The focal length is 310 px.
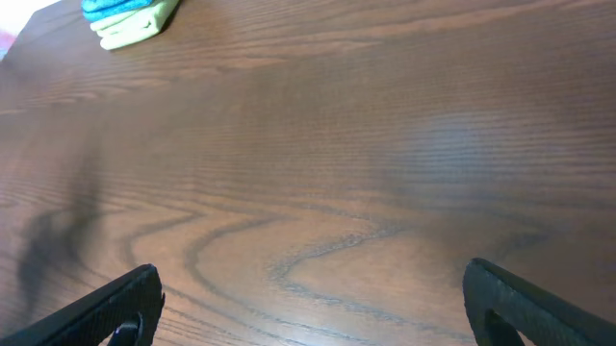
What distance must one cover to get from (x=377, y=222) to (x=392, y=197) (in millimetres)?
22

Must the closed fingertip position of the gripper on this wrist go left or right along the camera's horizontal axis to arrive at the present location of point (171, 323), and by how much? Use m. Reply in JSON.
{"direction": "left", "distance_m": 0.117}

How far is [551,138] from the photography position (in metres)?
0.208

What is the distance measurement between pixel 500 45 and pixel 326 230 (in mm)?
203

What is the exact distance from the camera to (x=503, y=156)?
0.215m

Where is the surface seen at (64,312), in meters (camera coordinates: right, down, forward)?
(-0.053, 0.031, 0.068)

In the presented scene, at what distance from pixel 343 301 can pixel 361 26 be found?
0.262 metres

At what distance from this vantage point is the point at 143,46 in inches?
19.50

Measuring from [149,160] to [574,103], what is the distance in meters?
0.406

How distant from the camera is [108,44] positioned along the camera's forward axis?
1.730 feet

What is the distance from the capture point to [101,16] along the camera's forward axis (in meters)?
0.497

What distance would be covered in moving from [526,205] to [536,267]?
0.039 meters

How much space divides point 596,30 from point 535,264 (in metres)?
0.178

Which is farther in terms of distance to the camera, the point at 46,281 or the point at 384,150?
the point at 46,281

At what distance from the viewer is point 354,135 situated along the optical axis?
0.271 metres

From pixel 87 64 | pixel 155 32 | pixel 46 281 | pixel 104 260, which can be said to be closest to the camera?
pixel 104 260

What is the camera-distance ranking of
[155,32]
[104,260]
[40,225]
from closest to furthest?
[104,260] < [40,225] < [155,32]

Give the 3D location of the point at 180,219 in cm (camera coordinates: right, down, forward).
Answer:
(-12.6, 4.9, 31.5)

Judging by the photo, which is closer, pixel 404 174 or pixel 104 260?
pixel 404 174

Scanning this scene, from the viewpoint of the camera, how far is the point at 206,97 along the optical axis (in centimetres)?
37.7

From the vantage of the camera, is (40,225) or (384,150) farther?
(40,225)

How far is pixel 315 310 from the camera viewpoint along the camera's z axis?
0.227 m

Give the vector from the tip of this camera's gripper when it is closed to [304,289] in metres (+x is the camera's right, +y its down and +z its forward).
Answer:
(0.000, 0.055, 0.141)

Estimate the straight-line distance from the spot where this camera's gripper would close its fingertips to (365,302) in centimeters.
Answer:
13.9

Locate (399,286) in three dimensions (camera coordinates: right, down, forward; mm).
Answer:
(64, 78, 210)

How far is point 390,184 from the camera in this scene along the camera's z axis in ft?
0.790

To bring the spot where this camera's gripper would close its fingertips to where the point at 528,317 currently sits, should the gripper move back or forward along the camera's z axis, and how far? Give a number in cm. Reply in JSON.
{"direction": "back", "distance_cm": 3.2}
